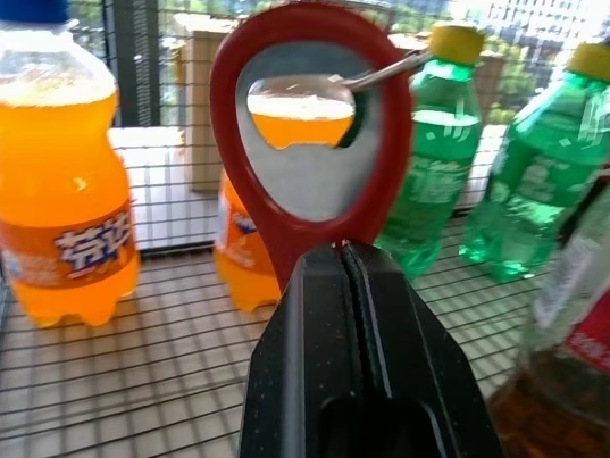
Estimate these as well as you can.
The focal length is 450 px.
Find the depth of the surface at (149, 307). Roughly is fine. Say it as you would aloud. twenty-six centimetres
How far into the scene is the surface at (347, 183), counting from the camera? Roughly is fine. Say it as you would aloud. eleven centimetres
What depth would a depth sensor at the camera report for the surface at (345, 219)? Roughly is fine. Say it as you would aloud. eleven centimetres
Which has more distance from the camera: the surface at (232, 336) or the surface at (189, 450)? the surface at (232, 336)
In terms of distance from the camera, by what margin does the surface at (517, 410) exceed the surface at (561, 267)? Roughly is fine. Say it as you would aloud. two centimetres
